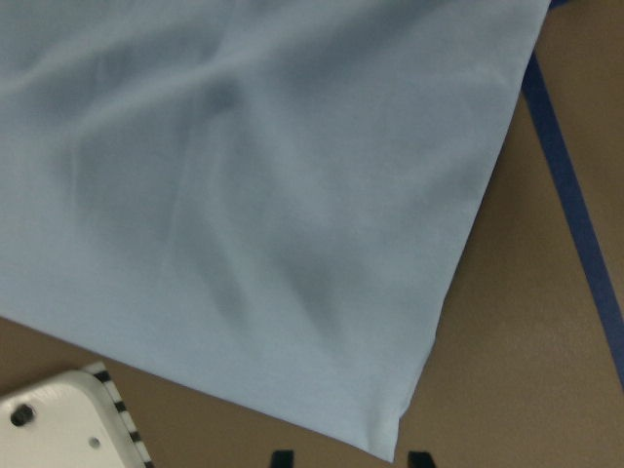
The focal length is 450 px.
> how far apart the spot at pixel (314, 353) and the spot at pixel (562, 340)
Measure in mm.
126 millimetres
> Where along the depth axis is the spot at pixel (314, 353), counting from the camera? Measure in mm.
243 millimetres
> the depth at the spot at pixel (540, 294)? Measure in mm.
223 millimetres
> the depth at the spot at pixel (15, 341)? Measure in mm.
269 millimetres
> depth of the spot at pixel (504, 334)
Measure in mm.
229 millimetres
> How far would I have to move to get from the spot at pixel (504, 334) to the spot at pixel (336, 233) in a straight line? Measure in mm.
99 millimetres
